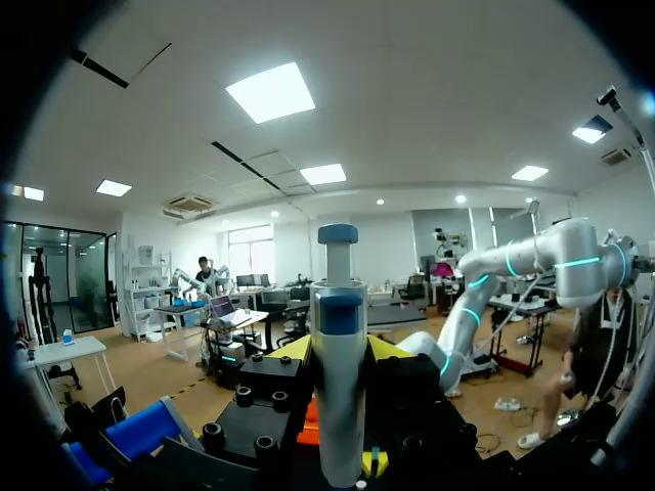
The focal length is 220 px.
In camera coordinates, the spot at pixel <200, 397> has a depth of 1.52 m.
Relative to the camera, the spot at pixel <513, 207> sits at a depth of 4.69 m.
Out of the spot at pixel <490, 412> and the spot at pixel <243, 322>, the one further from the camera is the spot at pixel <243, 322>.
The spot at pixel <267, 269> and the spot at pixel <214, 317> differ in depth, and the closer of them is the spot at pixel <214, 317>.
The camera's distance to the spot at pixel <338, 137> comes out to 2.19 m.
The estimated distance from the spot at pixel <513, 207> to the spot at pixel <243, 322> is 6.94 m.
